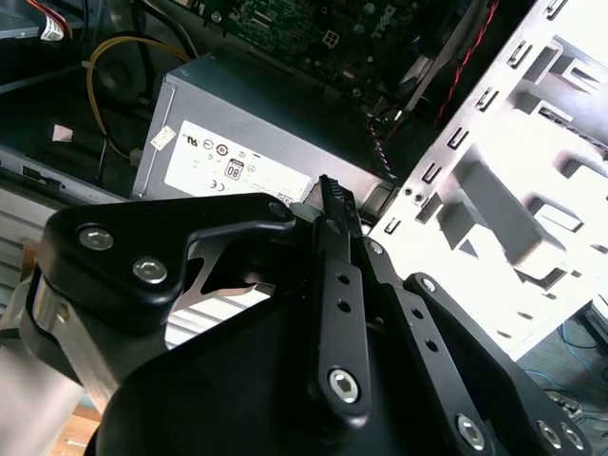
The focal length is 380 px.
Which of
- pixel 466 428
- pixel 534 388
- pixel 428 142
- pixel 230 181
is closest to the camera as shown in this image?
pixel 466 428

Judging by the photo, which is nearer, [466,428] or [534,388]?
[466,428]

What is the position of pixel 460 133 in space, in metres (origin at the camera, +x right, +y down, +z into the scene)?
(0.079, -0.046, 0.187)

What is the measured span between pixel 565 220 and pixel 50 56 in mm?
490

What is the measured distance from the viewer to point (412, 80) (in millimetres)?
242

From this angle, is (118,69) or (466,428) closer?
(466,428)

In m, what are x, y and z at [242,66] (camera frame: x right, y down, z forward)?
(-0.045, -0.119, 0.281)

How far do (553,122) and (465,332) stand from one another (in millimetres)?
302

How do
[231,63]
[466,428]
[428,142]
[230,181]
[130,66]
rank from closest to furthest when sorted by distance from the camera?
1. [466,428]
2. [428,142]
3. [230,181]
4. [231,63]
5. [130,66]

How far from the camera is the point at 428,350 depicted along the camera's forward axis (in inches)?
3.25

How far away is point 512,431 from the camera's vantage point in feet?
0.258

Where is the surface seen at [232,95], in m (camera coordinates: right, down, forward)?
(-0.039, -0.072, 0.209)

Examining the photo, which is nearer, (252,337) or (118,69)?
(252,337)

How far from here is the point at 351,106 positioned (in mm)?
337

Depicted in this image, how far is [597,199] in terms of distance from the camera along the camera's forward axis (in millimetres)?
379

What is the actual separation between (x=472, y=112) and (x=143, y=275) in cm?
16.9

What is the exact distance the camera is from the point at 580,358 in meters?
1.660

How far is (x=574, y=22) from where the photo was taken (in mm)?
304

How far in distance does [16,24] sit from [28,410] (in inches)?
14.37

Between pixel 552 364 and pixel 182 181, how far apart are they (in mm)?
1996

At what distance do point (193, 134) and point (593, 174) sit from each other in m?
0.369

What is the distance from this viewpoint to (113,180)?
0.796 ft

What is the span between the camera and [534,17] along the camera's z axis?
0.159m
